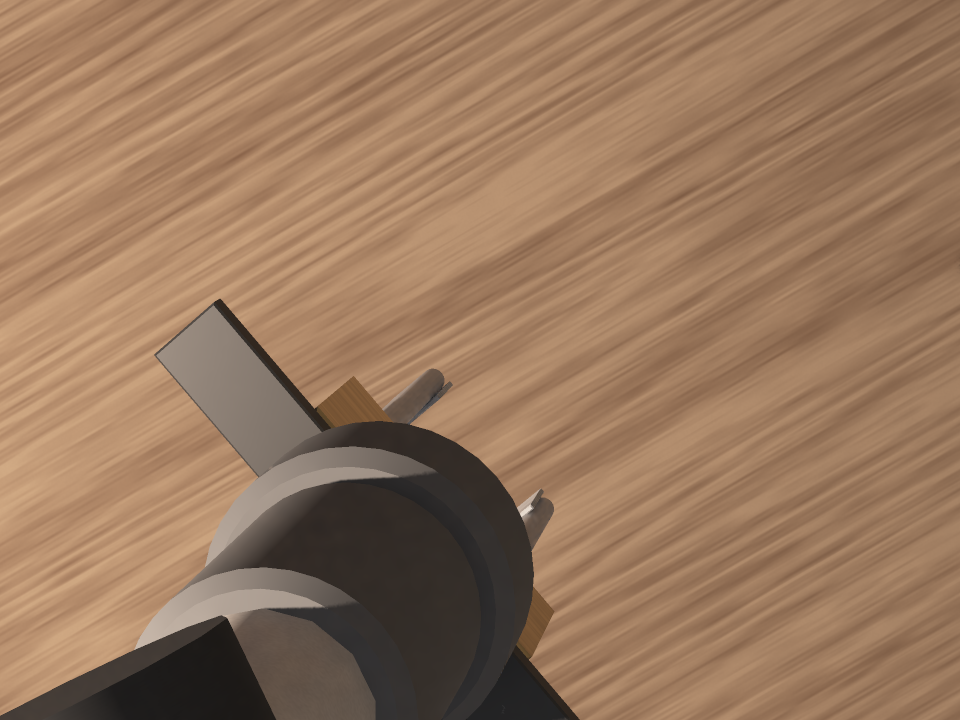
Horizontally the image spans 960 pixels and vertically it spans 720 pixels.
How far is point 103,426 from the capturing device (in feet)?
2.933

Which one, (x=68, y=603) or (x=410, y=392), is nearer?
(x=410, y=392)

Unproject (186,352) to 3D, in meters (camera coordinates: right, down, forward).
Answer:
(-0.063, -0.002, 0.550)

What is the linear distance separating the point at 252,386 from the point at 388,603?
108 mm

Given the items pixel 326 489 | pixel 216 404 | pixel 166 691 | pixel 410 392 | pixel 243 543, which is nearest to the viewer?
pixel 166 691

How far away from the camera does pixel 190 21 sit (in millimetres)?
889

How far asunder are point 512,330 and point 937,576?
0.170 metres

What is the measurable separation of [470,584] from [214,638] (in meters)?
0.141

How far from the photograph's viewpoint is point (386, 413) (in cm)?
60.0

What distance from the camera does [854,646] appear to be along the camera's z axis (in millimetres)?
892

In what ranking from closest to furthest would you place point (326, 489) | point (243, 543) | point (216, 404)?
point (243, 543)
point (326, 489)
point (216, 404)

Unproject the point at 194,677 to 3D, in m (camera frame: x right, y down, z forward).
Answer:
(-0.040, 0.045, 0.362)

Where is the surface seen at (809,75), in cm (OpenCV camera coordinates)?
(11.4, -9.8, 88.6)

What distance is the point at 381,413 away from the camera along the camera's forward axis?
1.932 ft

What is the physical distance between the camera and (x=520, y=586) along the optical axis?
0.524 meters

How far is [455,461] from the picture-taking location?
528 millimetres

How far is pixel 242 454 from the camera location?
55.2cm

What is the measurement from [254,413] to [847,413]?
0.382 meters

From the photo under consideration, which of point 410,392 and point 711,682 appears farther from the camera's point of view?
point 711,682

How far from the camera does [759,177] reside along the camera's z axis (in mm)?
888

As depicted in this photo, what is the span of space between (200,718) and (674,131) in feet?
1.815

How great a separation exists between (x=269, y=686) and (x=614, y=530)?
492mm

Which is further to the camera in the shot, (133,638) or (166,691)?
(133,638)
